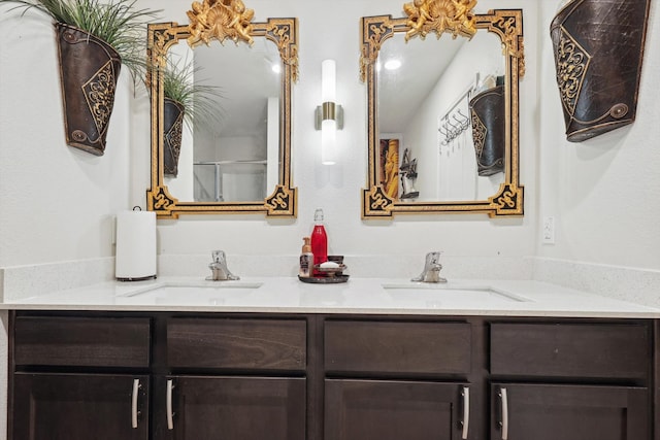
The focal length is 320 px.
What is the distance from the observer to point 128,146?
1.60 metres

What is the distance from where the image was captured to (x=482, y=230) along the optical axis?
152 cm

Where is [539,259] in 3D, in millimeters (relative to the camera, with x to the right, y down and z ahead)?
(954, 178, 1450)

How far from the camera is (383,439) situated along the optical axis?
934mm

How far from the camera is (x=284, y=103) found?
158cm

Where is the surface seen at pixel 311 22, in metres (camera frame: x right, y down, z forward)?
(-0.09, -0.99, 1.59)

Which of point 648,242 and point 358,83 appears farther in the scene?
point 358,83

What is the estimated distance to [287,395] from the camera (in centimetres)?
95

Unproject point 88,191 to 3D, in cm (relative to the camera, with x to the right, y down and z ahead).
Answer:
(-100, -12, 132)

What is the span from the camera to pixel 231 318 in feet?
3.19

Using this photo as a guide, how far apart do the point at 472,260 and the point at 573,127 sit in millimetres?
664

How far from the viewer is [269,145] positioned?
5.16ft

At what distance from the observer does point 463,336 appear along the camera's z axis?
3.07 ft

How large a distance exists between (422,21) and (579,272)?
129cm

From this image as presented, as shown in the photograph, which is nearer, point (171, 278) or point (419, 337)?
point (419, 337)

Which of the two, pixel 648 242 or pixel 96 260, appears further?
pixel 96 260

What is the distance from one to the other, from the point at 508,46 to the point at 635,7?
0.55 metres

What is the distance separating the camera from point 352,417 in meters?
0.94

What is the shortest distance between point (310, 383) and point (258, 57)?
148 cm

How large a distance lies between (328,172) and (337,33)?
2.27 feet

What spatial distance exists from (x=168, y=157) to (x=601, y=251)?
191 cm
